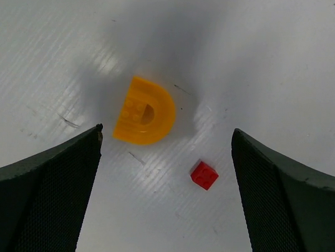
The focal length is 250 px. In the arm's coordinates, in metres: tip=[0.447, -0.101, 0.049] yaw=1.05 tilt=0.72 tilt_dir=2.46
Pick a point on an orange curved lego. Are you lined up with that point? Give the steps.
Orange curved lego: at (144, 110)
Spot straight below the gripper: (161, 118)
Gap right in the image: about -0.013 m
Gap up in the image: about 0.006 m
Image right, in the arm's axes = (cos(yaw), sin(yaw)) = (cos(1.05), sin(1.05)) = (0.498, 0.867)
Image up, in the arm's axes = (-sin(yaw), cos(yaw)) = (-0.867, 0.498)
Move = gap right * image right + gap up * image up = -0.013 * (0.498, 0.867) + 0.006 * (-0.867, 0.498) = (-0.012, -0.008) m
Target = tip + move = (0.447, -0.101) + (-0.012, -0.008) = (0.435, -0.109) m
Length of the move = sqrt((-0.012)^2 + (-0.008)^2) = 0.014 m
Lined up (within 0.02 m)? 0.014 < 0.02, so yes
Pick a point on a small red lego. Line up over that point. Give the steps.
Small red lego: at (204, 175)
Spot straight below the gripper: (161, 118)
Gap right in the image: about 0.035 m
Gap up in the image: about -0.049 m
Image right, in the arm's axes = (cos(yaw), sin(yaw)) = (cos(1.05), sin(1.05)) = (0.498, 0.867)
Image up, in the arm's axes = (-sin(yaw), cos(yaw)) = (-0.867, 0.498)
Move = gap right * image right + gap up * image up = 0.035 * (0.498, 0.867) + (-0.049) * (-0.867, 0.498) = (0.060, 0.006) m
Target = tip + move = (0.447, -0.101) + (0.060, 0.006) = (0.507, -0.095) m
Length of the move = sqrt(0.060^2 + 0.006^2) = 0.060 m
Lined up already (within 0.02 m)? 0.060 >= 0.02, so no
